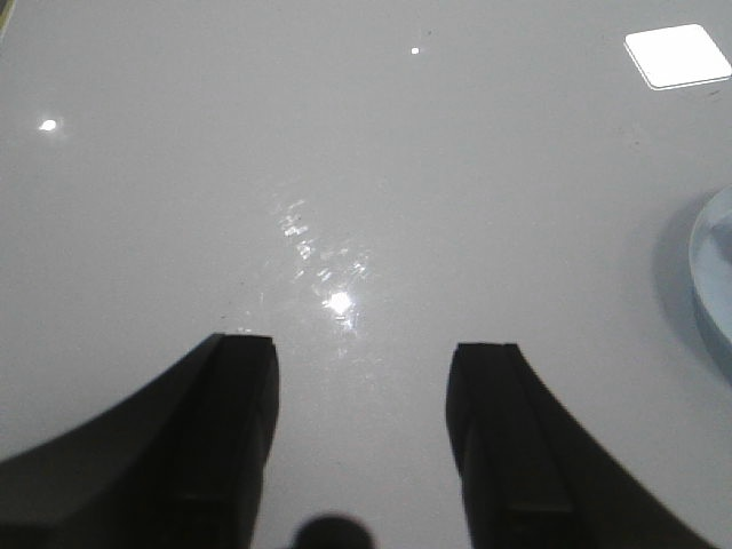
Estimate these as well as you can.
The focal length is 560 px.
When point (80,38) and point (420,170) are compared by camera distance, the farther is point (80,38).
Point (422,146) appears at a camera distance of 48 centimetres.
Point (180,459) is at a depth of 8 centimetres.
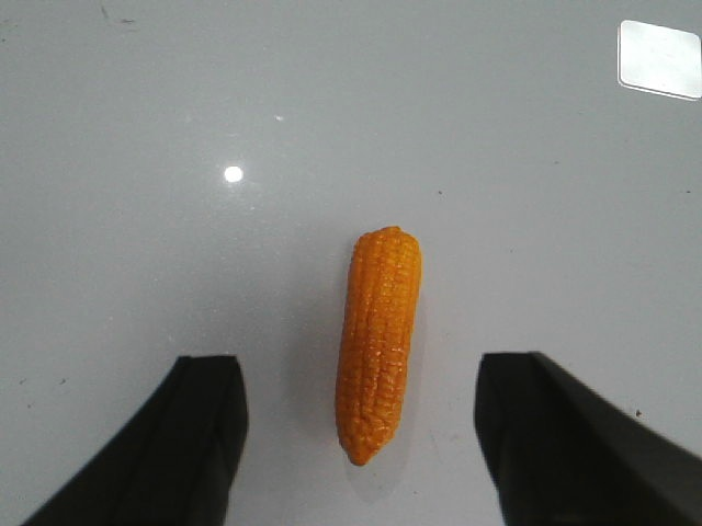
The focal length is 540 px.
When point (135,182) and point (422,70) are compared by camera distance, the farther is point (422,70).
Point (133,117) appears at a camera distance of 39 centimetres.
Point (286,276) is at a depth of 35 centimetres.
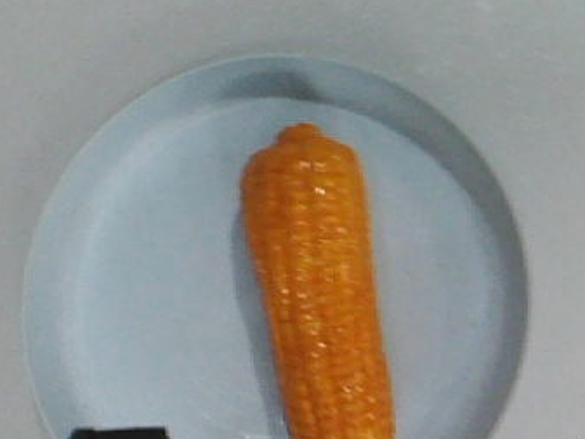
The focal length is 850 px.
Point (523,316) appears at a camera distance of 30 centimetres.
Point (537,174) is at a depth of 32 centimetres.
